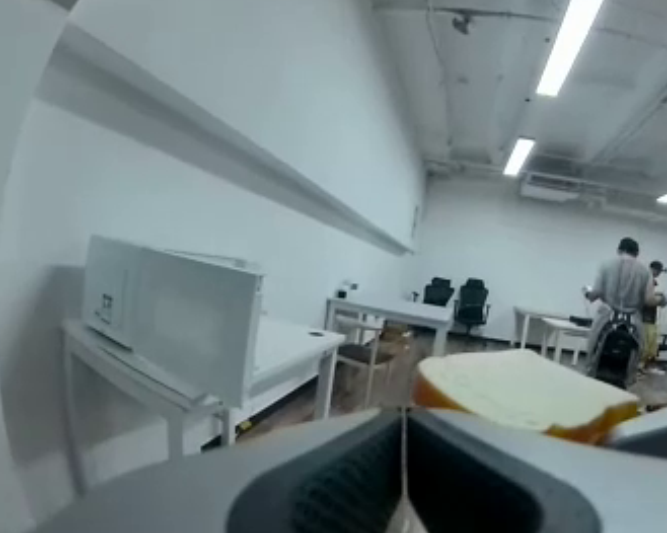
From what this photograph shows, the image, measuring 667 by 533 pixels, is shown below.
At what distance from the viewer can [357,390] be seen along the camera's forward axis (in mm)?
2458

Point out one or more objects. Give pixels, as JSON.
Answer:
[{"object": "bread", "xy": [522, 392]}]

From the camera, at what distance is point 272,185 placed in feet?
5.392

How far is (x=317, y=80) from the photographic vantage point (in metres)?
1.516

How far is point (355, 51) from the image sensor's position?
183.8 centimetres

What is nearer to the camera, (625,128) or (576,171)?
(625,128)

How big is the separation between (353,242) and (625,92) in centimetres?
334.6

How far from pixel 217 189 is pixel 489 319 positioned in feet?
16.095

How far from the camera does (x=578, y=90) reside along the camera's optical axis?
2.298m

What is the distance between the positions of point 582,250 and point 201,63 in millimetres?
5714

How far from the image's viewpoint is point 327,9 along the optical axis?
1.421 m

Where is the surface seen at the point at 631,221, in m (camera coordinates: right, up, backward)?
(5.164, 0.797, -3.746)

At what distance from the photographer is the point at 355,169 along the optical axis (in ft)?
7.291

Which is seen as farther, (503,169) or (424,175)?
(424,175)

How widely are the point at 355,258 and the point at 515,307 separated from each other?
133.62 inches

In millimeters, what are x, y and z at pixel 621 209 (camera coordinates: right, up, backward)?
(4761, 976, -3655)

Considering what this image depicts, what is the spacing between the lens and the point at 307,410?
2.021 metres

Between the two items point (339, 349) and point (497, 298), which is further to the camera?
point (497, 298)
